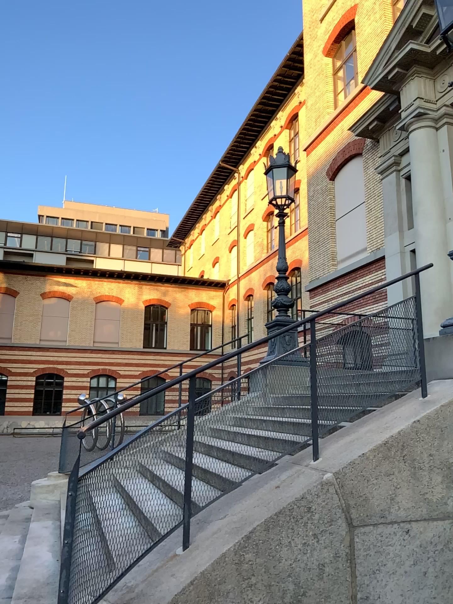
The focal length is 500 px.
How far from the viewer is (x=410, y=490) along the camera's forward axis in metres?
3.32

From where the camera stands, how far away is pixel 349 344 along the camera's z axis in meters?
3.74

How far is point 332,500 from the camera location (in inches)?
122

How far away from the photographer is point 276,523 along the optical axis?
114 inches

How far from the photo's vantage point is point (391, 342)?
3932 mm

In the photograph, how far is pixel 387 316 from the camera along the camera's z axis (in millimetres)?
3936

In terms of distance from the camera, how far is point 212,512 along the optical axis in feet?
10.3

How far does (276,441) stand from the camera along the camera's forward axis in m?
3.31

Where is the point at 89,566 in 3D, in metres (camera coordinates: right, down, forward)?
(-0.64, 1.27, 2.35)

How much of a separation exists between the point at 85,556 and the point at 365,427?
2.09 m

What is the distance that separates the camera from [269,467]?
3404 mm

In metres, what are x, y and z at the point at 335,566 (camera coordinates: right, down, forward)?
(0.66, 1.63, 3.02)

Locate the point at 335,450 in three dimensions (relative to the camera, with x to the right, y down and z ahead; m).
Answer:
(0.74, 1.05, 3.38)

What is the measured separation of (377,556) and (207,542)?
3.71 feet
